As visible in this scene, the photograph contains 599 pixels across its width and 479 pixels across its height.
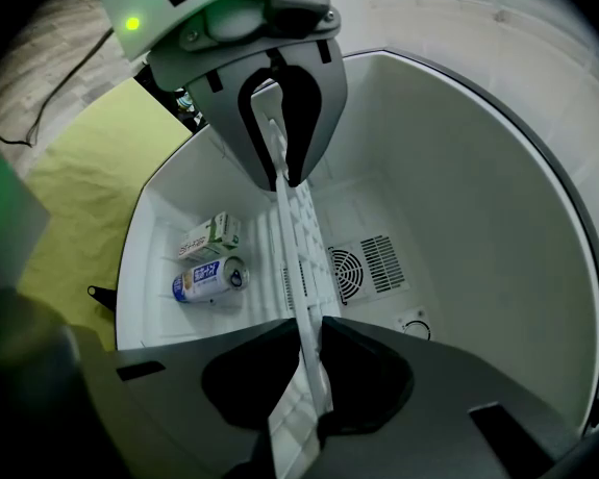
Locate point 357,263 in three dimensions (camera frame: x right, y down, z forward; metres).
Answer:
(0.093, 0.039, 0.238)

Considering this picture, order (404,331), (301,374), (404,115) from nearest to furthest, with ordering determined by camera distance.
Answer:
(404,115) → (404,331) → (301,374)

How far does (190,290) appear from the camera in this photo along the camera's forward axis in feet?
0.69

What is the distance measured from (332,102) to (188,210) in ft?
1.01

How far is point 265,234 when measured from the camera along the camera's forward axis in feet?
1.09

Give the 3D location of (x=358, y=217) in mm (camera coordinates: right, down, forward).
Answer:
(105, -40, 266)

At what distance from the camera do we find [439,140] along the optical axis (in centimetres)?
9.8

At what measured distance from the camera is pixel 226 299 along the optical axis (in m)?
0.30

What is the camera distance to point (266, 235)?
0.33m

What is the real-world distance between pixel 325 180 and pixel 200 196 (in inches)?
9.23

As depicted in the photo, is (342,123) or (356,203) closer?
(342,123)

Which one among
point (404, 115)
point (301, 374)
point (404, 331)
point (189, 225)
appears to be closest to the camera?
point (404, 115)

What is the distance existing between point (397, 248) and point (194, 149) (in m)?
0.34

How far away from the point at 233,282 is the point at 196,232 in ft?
0.43

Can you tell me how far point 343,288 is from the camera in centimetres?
23.1

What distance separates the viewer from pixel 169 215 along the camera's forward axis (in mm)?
253

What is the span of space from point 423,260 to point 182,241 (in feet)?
1.37

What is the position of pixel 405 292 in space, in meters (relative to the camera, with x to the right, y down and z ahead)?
(0.158, 0.079, 0.198)

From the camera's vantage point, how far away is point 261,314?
279mm

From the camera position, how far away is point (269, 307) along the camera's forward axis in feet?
0.92

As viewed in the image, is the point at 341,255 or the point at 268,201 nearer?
the point at 341,255

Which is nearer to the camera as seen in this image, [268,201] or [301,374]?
[301,374]

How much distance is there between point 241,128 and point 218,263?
163 millimetres
